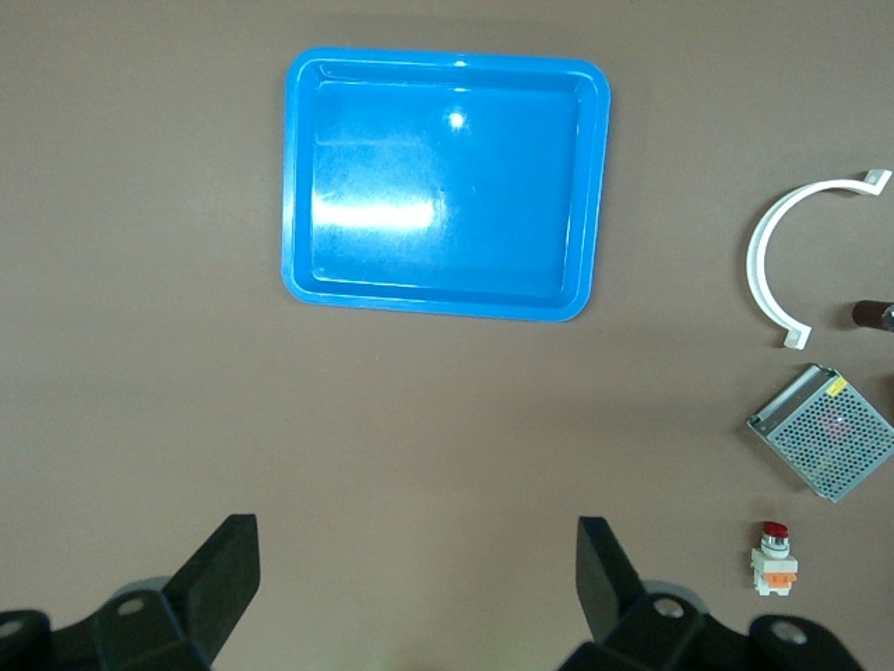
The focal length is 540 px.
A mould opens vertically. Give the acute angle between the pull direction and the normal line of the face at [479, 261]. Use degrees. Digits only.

0

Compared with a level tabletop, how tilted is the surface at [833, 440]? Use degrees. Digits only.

2

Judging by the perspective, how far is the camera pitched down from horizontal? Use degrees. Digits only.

81

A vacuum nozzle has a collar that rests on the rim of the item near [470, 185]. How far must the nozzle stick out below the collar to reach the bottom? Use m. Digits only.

0.030

